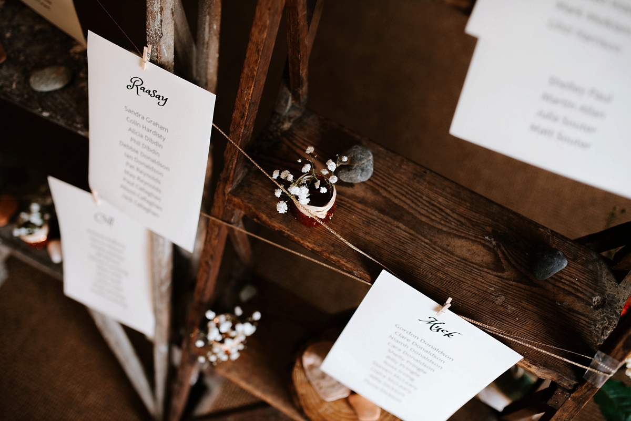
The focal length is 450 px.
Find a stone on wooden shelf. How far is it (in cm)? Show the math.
Pixel: (319, 376)
Edge pixels: (309, 346), (334, 399)
Apparent span = √((334 − 309)² + (399 − 346)²) = 59 px
True span ≈ 7.8 cm
Depth = focal length × true span ÷ apparent span = 450 × 7.8 ÷ 59 = 59.5 cm
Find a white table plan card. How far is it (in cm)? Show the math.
Pixel: (146, 141)
Edge pixels: (93, 33), (190, 250)
Apparent span = √((190 − 93)² + (250 − 33)²) = 238 px
True span ≈ 23.6 cm
Depth = focal length × true span ÷ apparent span = 450 × 23.6 ÷ 238 = 44.6 cm
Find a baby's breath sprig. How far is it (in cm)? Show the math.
Pixel: (306, 180)
Edge pixels: (276, 203), (346, 156)
Apparent span = √((346 − 276)² + (203 − 156)²) = 84 px
True span ≈ 8.0 cm
Depth = focal length × true span ÷ apparent span = 450 × 8.0 ÷ 84 = 42.9 cm
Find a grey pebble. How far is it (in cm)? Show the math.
Pixel: (50, 79)
Edge pixels: (29, 83), (72, 73)
Apparent span = √((72 − 29)² + (83 − 73)²) = 44 px
True span ≈ 5.0 cm
Depth = focal length × true span ÷ apparent span = 450 × 5.0 ÷ 44 = 51.1 cm
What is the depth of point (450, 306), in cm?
41.4
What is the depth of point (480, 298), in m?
0.42
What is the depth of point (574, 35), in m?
0.30
